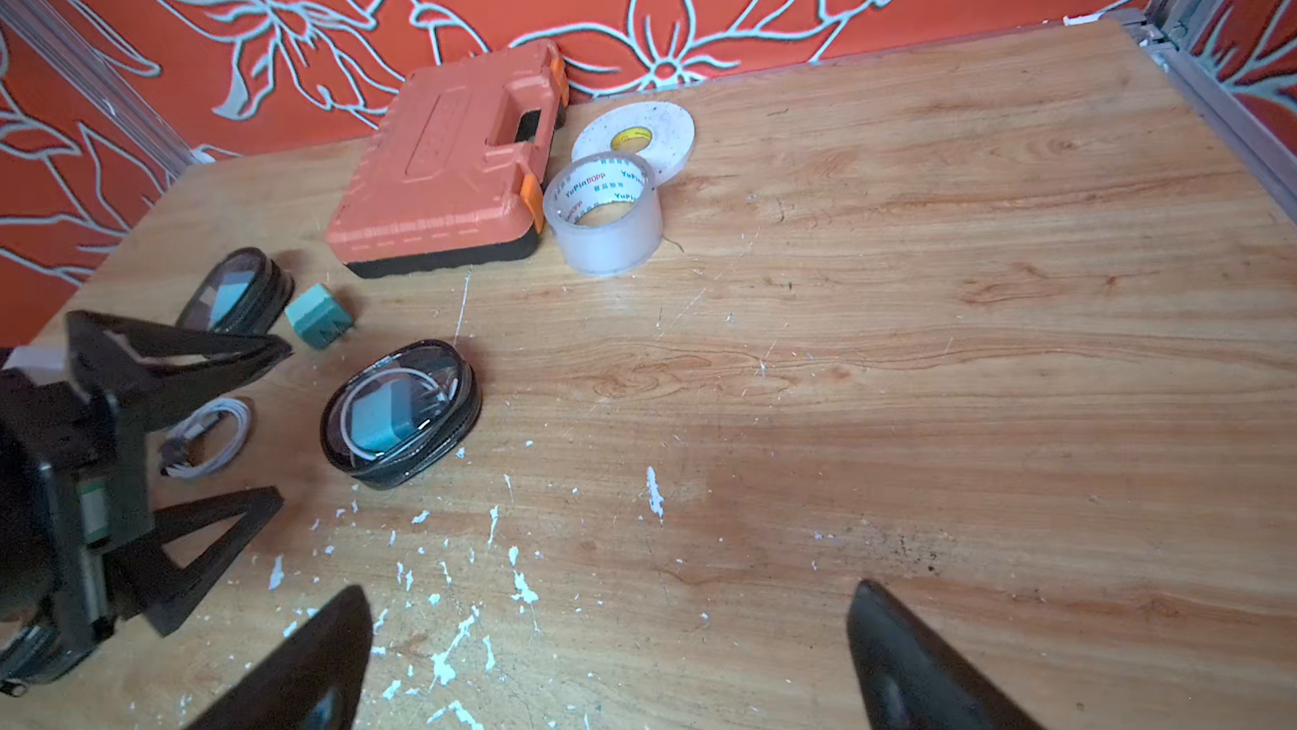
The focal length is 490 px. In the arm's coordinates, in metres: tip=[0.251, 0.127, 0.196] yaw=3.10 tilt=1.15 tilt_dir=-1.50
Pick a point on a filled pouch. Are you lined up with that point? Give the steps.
Filled pouch: at (399, 413)
Going straight down, the gripper lands at: (706, 693)
Gap right in the picture ≈ -0.186 m
Gap up in the picture ≈ 0.145 m
Picture right, in the arm's axes = (cos(yaw), sin(yaw)) = (cos(3.10), sin(3.10)) = (-0.999, 0.042)
Picture up, in the arm's axes = (-sin(yaw), cos(yaw)) = (-0.042, -0.999)
Move = gap right · picture right + gap up · picture up = -0.186 · (-0.999, 0.042) + 0.145 · (-0.042, -0.999) = (0.180, -0.153) m
Target = tip + move = (0.251, 0.127) + (0.180, -0.153) = (0.431, -0.026) m
Length of the move = √(0.180² + (-0.153)²) = 0.236 m
Lined up (within 0.02 m)? 0.236 ≥ 0.02, so no
